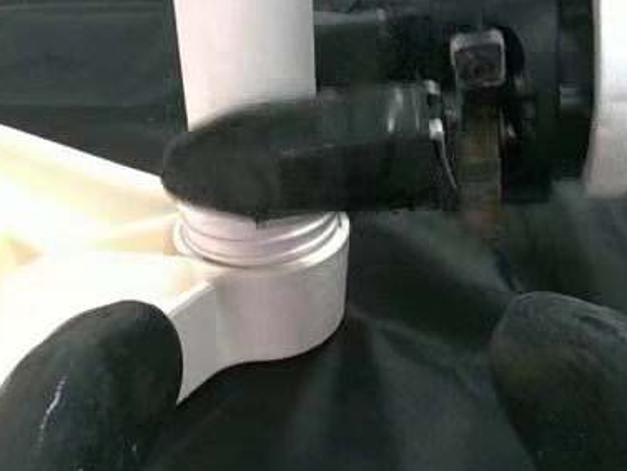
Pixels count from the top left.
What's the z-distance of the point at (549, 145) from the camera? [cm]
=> Looks like 15.3 centimeters.
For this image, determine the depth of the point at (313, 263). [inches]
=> Close to 7.4 inches.
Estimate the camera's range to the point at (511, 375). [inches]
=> Roughly 3.6 inches.
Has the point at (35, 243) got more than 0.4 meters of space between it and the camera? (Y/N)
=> N.
